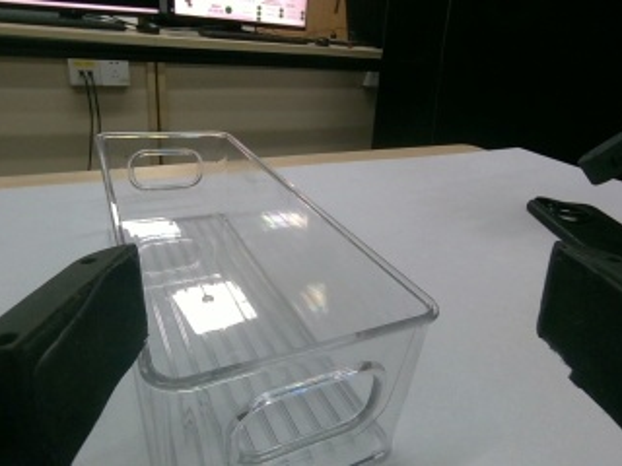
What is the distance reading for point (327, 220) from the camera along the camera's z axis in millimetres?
208

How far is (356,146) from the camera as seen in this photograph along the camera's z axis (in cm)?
212.0

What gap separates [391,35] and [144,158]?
1329mm

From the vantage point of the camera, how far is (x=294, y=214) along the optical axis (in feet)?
0.792

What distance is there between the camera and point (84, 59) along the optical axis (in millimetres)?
1246

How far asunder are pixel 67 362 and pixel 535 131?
1561 mm

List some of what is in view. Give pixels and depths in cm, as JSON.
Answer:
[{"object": "bin", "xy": [276, 292], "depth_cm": 27.8}]

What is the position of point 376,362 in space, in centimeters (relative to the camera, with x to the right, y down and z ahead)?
(2.2, 4.4, 14.3)

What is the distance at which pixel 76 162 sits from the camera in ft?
4.534

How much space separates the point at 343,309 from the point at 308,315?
46 millimetres

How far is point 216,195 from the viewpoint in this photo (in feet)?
1.191

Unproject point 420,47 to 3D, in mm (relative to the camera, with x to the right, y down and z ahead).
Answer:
(387, -656, 1496)

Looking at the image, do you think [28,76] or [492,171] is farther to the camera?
[28,76]

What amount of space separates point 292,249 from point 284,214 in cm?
2.2

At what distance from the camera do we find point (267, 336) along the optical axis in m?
0.241

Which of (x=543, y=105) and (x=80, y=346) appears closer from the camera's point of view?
(x=80, y=346)

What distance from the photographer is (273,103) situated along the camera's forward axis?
68.78 inches

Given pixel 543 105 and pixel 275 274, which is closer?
pixel 275 274
